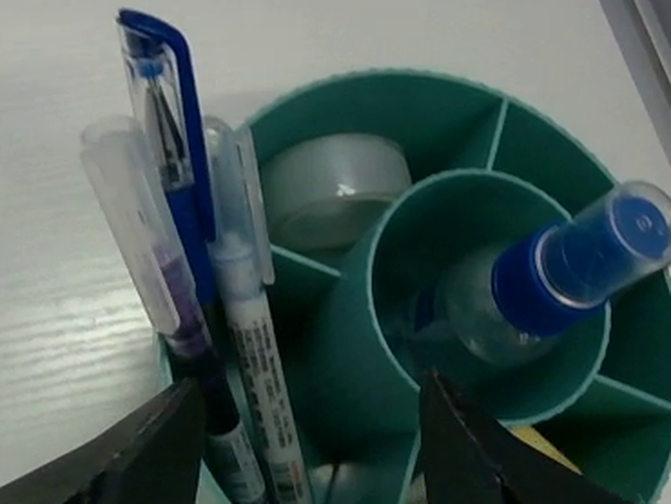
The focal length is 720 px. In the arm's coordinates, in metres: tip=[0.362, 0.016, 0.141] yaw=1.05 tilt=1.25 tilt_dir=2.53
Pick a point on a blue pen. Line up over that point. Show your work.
Blue pen: pixel (156, 53)
Spot straight below the gripper: (277, 430)
Error right in the picture ≈ -0.036 m
Error up in the picture ≈ 0.059 m
Picture right, in the arm's axes = (cos(yaw), sin(yaw)) = (cos(1.05), sin(1.05)) = (0.498, 0.867)
Picture up, in the arm's axes = (-sin(yaw), cos(yaw)) = (-0.867, 0.498)
Move = error right × picture right + error up × picture up = -0.036 × (0.498, 0.867) + 0.059 × (-0.867, 0.498) = (-0.069, -0.002) m
Target = tip + move = (0.362, 0.016) + (-0.069, -0.002) = (0.293, 0.014) m
Length of the move = √((-0.069)² + (-0.002)²) = 0.069 m
Lined up to begin with (within 0.02 m)? 0.069 ≥ 0.02, so no
